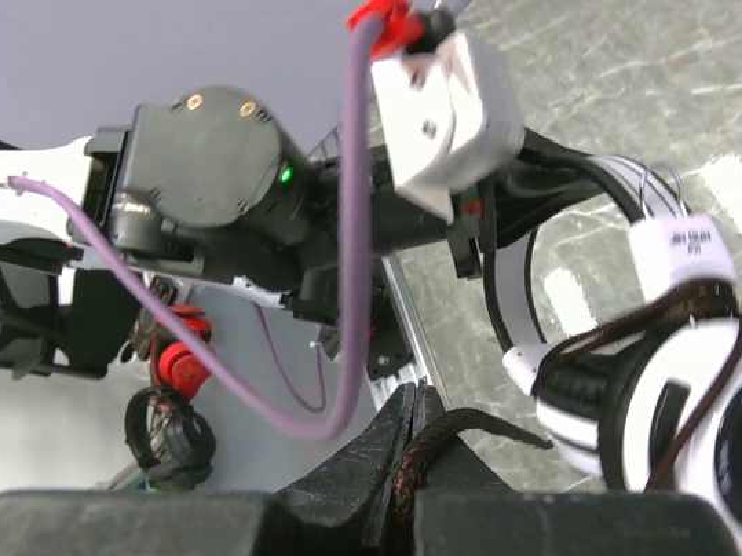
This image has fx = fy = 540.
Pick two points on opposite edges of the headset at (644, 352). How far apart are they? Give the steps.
True span ≈ 11.0 cm
Endpoints: (541, 423), (733, 292)
Apparent span = √((733 − 541)² + (423 − 292)²) = 232 px
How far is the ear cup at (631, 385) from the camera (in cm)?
23.8
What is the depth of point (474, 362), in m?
0.60
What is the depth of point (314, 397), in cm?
74.3
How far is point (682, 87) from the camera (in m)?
0.50
